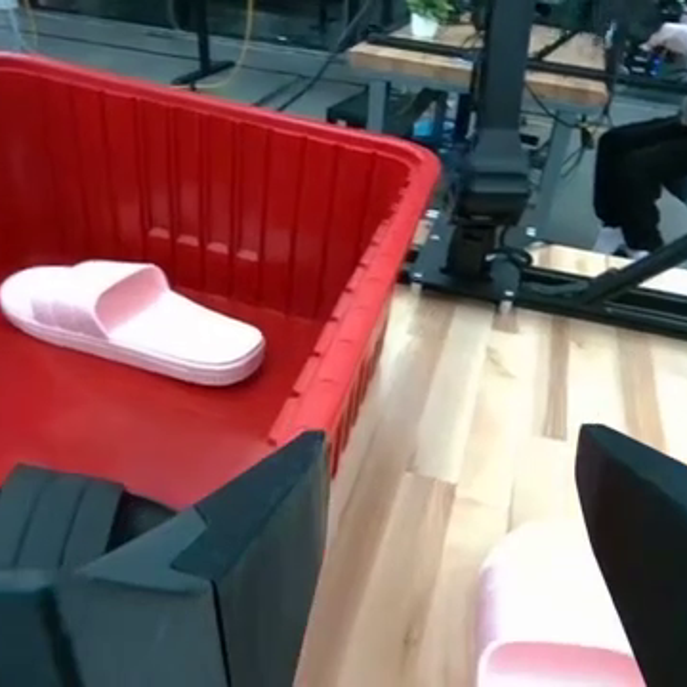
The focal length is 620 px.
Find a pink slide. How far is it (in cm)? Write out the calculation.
Location: (100, 306)
Edge pixels: (8, 278), (261, 349)
Apparent size = √((261 - 8)² + (349 - 278)²) = 263 px
Real size ≈ 24.7 cm
Distance = focal length · real size / apparent size = 620 · 24.7 / 263 = 58.2 cm
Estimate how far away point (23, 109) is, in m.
0.573
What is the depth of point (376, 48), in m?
1.847
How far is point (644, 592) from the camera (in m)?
0.084
